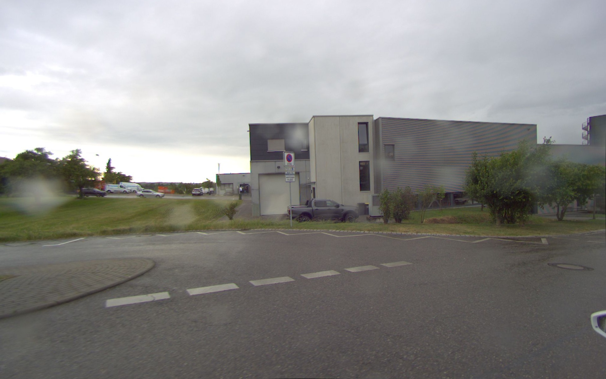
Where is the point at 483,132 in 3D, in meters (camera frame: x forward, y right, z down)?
(32.17, 18.43, -5.91)

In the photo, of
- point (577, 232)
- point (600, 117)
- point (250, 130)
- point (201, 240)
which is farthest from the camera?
point (600, 117)

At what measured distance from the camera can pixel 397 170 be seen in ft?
92.8

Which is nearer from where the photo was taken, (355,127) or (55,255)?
(55,255)

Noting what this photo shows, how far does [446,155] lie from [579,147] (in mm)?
21208

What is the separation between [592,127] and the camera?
7952 cm

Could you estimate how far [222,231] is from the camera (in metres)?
12.7

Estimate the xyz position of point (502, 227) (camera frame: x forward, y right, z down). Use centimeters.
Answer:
(1337, 849, 146)

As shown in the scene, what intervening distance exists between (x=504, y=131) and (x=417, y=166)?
12.2 meters

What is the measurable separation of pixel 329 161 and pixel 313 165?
4.80 feet

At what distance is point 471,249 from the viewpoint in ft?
27.6

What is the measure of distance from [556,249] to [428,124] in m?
22.9

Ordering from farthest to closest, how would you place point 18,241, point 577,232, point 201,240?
point 18,241 → point 577,232 → point 201,240

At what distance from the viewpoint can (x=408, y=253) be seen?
25.8 ft

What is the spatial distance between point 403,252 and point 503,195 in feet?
28.6

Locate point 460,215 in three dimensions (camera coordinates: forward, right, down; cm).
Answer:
(2367, 1187, 176)

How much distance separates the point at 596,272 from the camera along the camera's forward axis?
239 inches

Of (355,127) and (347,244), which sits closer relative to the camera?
(347,244)

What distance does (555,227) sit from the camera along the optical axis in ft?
44.1

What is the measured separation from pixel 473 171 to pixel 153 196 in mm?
51784

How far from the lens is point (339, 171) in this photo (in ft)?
92.8

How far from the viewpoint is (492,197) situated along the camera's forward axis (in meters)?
14.0

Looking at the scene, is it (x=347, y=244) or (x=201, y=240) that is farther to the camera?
(x=201, y=240)
